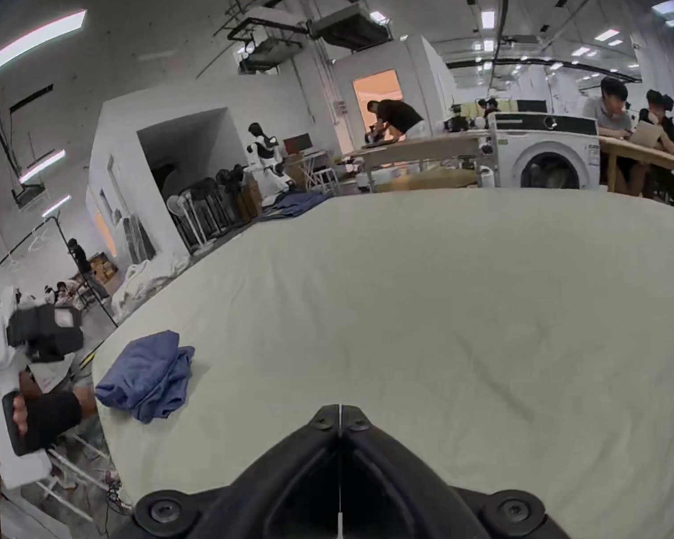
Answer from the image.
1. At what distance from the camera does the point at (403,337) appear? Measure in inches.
about 11.7 inches
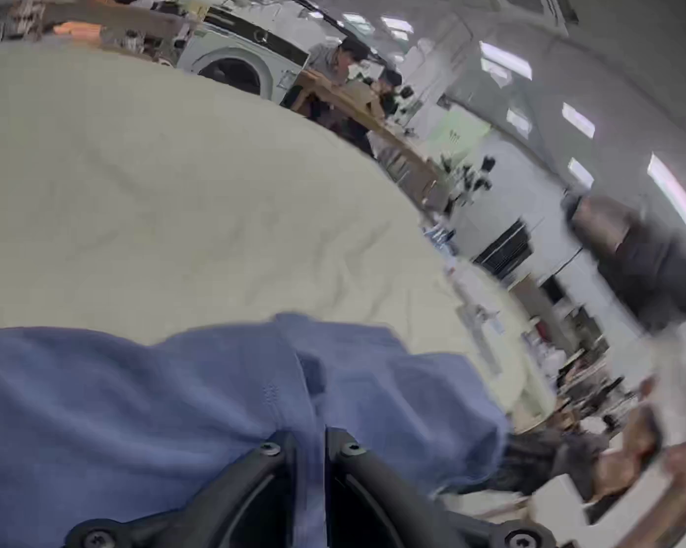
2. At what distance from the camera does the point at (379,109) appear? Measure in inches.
about 85.3 inches
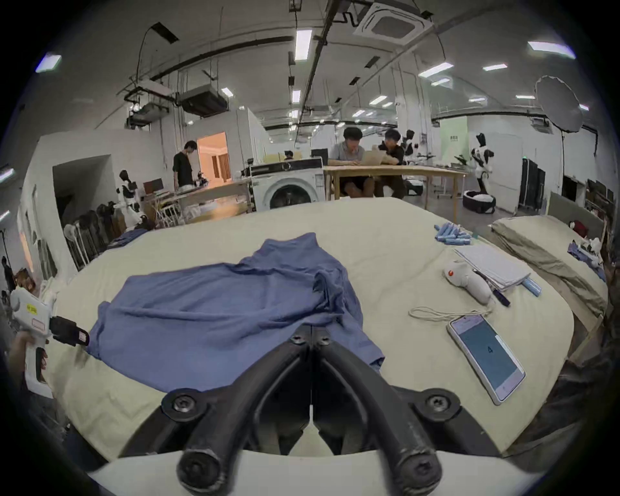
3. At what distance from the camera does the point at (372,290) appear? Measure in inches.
about 12.9 inches
